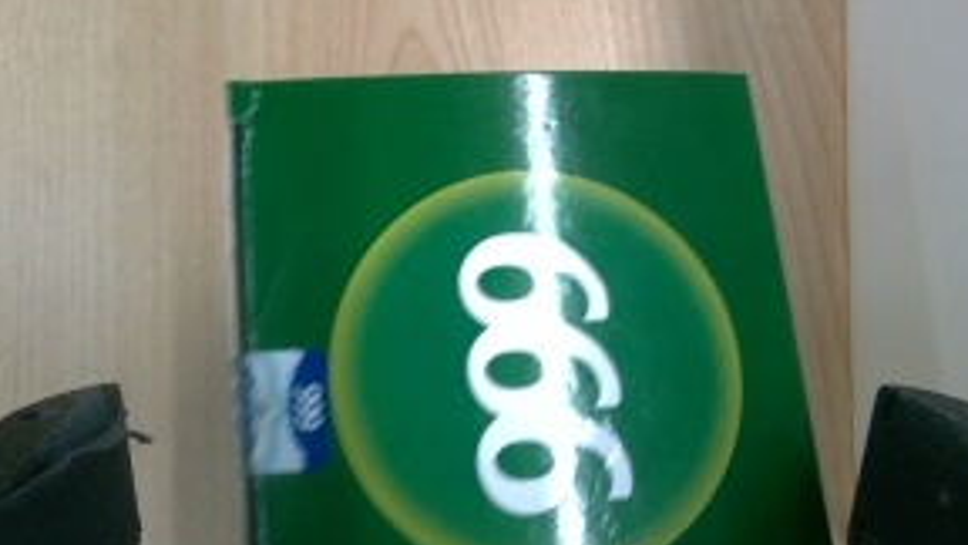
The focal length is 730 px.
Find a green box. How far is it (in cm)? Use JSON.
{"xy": [539, 529], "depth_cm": 9.1}
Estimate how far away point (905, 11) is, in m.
0.176
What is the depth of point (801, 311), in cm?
18.2
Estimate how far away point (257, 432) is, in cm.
9.1
